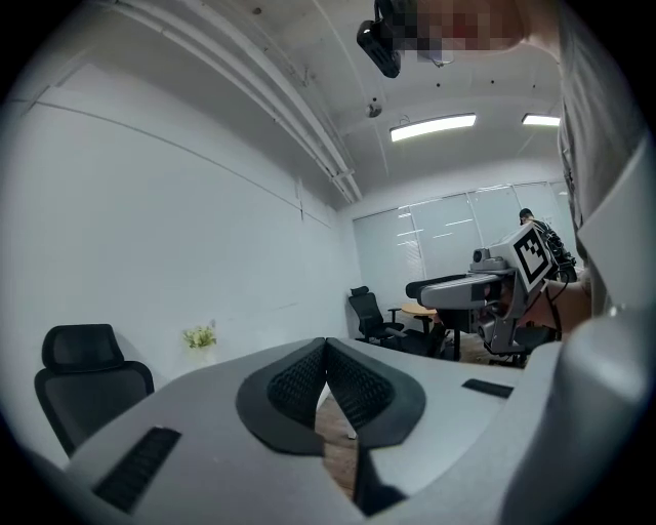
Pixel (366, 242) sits 2496 mm from the camera.
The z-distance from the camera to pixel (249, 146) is 1019 mm.
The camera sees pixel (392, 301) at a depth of 2263 mm.
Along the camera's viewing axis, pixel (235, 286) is 819 mm out.
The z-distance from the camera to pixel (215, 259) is 734 mm.
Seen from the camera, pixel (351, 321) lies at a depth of 2343 mm.
